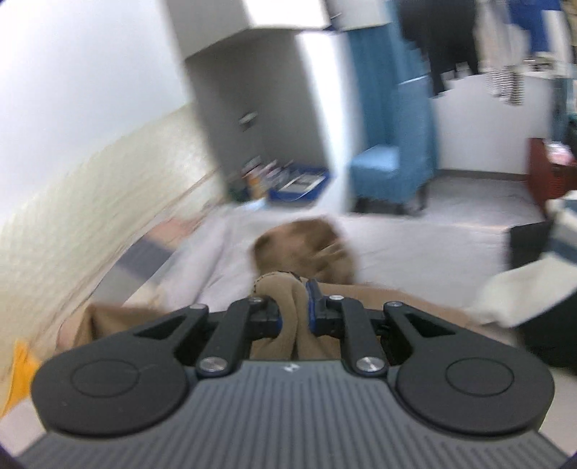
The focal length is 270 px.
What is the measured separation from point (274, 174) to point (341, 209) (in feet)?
1.566

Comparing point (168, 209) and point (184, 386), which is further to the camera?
point (168, 209)

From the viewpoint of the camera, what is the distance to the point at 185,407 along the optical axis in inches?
1.64

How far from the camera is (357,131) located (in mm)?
2009

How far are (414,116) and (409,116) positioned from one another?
0.056 m

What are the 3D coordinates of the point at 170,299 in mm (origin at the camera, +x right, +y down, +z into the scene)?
(-353, 225, 712)

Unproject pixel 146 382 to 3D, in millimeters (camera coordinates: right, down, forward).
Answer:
(-32, 35, 45)

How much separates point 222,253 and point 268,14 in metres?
1.044

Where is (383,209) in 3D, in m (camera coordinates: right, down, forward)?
(0.622, -0.091, 1.760)

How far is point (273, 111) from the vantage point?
1.500 meters

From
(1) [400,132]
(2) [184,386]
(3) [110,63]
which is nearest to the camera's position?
(2) [184,386]

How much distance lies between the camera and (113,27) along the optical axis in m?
0.796

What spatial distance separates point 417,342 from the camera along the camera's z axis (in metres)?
0.062

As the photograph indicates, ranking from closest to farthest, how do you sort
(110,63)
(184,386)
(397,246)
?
(184,386), (397,246), (110,63)

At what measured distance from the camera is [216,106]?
1.347 m

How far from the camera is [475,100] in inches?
63.82

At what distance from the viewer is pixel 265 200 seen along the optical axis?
54.58 inches

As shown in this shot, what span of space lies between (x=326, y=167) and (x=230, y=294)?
1.064 m

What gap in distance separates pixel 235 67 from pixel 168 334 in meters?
1.670

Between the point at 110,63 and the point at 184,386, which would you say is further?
the point at 110,63

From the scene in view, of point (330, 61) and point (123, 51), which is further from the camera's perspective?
point (330, 61)

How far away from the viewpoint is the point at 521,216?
1.409 metres

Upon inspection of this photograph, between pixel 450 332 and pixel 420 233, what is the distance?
0.745 m
